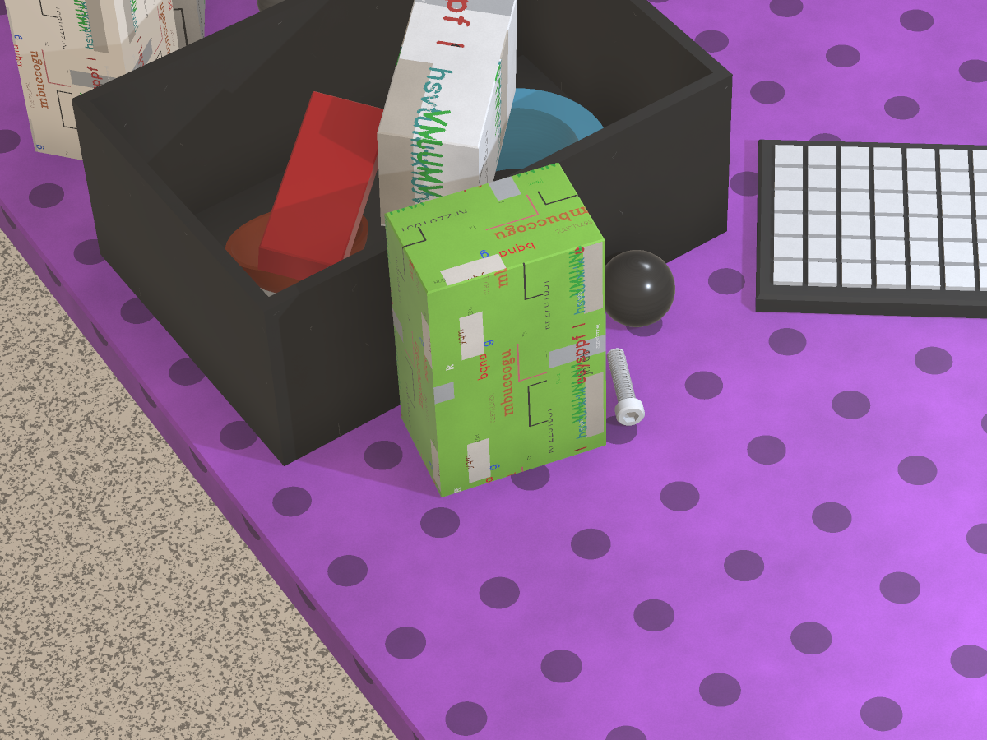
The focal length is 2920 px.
<question>please estimate depth for the block at (322, 188)
[centimeters] Roughly is fine. Number only.</question>
<answer>156</answer>
<question>Which of these is closer to the viewer: the surface at (275, 170) or the box at (499, 327)?</question>
<answer>box at (499, 327)</answer>
<question>From this vantage point, how far off is the ball at (638, 289)? [centimeters] Roughly is fine. Number only.</question>
<answer>159</answer>
<question>Give the depth of the surface at (136, 387) relative to the camera. [centimeters] Roughly is fine. Number only.</question>
<answer>162</answer>
<question>From the camera's point of view, is the surface at (151, 655) more than 100cm away? Yes or no?</question>
<answer>yes</answer>
